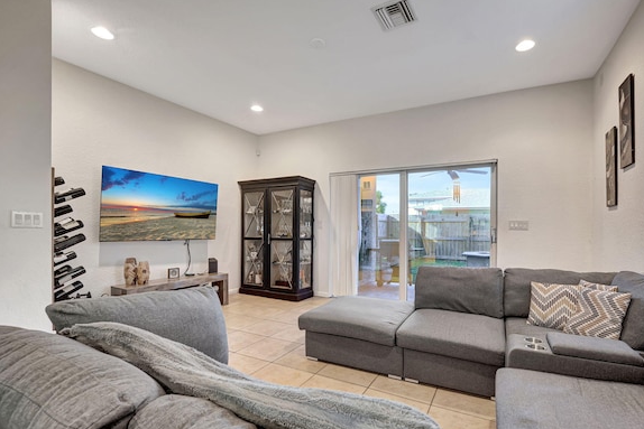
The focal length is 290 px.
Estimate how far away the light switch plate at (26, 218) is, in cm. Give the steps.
Edge pixels: (10, 219), (43, 220)
Real span ≈ 22.8 cm
Apparent span = √((43 − 10)² + (220 − 219)²) = 33 px
Depth = focal length × real span / apparent span = 290 × 22.8 / 33 = 200.4 cm
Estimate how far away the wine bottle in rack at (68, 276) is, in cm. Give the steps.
Edge pixels: (54, 285), (84, 268)
Real span ≈ 35.9 cm
Apparent span = √((84 − 54)² + (285 − 268)²) = 34 px
Depth = focal length × real span / apparent span = 290 × 35.9 / 34 = 306.2 cm
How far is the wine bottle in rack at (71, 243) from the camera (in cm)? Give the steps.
Edge pixels: (53, 248), (85, 235)
Real span ≈ 34.5 cm
Apparent span = √((85 − 53)² + (248 − 235)²) = 35 px
Depth = focal length × real span / apparent span = 290 × 34.5 / 35 = 285.9 cm
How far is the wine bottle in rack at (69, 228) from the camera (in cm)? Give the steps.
Edge pixels: (53, 232), (82, 222)
Real span ≈ 31.4 cm
Apparent span = √((82 − 53)² + (232 − 222)²) = 31 px
Depth = focal length × real span / apparent span = 290 × 31.4 / 31 = 293.7 cm
